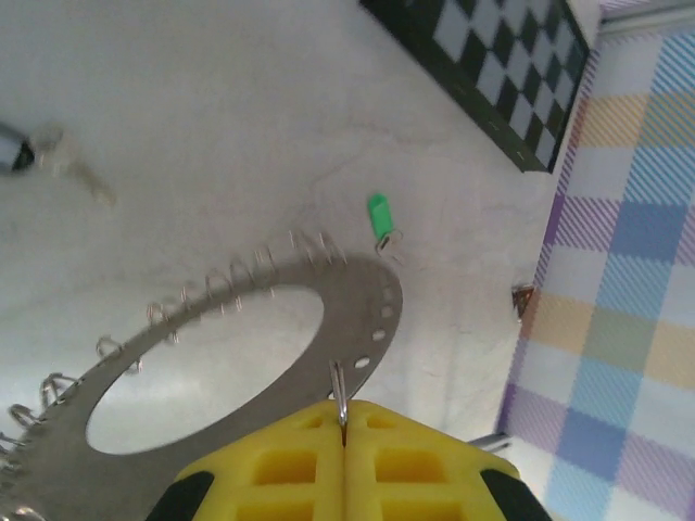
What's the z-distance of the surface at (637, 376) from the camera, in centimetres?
64.6 cm.
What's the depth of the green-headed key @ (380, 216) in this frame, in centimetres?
41.7 cm.
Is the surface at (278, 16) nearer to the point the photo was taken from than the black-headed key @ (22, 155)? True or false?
False.
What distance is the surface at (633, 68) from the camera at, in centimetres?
70.2 cm.
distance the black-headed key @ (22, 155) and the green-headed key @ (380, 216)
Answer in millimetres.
284 mm.
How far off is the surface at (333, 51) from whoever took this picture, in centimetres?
34.9 cm.
